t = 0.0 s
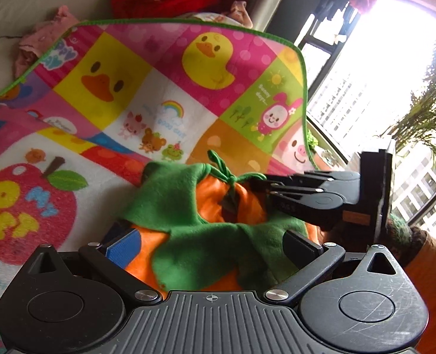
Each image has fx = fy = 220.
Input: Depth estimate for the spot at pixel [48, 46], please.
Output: Around 42.2 centimetres.
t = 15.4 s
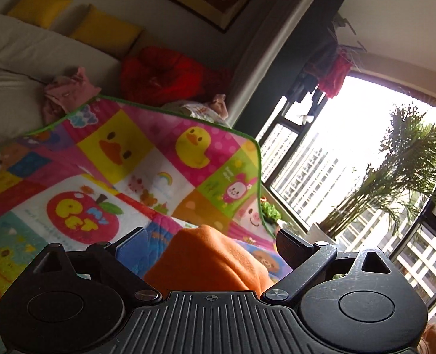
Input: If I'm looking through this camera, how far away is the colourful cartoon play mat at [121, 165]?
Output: Around 66.4 centimetres.
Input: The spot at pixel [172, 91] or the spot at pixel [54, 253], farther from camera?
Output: The spot at pixel [172, 91].
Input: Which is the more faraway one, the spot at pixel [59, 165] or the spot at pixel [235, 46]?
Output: The spot at pixel [235, 46].
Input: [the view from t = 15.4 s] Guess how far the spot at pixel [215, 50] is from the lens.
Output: Around 128.8 centimetres.
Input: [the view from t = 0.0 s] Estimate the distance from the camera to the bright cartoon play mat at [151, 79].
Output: Around 43.6 centimetres.
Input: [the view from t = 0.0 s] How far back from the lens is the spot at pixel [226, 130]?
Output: Around 52.6 centimetres.
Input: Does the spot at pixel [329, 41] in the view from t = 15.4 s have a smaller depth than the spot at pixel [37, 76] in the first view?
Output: No.
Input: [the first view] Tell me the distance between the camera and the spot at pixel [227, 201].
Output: Around 27.6 centimetres.
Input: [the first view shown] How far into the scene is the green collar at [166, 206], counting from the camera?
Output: Around 19.5 centimetres.
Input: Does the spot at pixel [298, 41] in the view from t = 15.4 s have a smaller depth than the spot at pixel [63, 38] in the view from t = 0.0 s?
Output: No.
